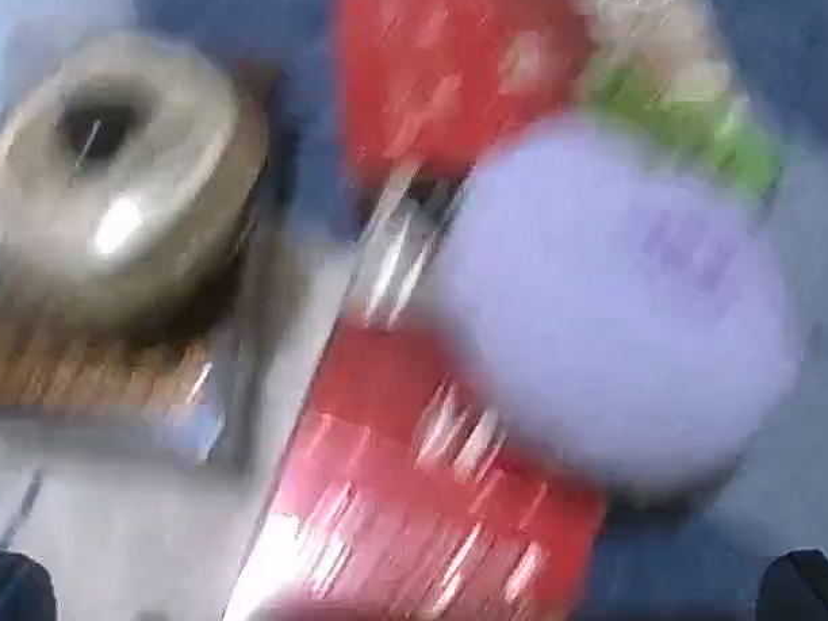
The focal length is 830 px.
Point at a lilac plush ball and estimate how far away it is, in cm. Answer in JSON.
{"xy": [610, 301], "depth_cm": 12.0}
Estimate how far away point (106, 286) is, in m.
0.134
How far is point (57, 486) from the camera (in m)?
0.161
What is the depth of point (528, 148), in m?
0.137
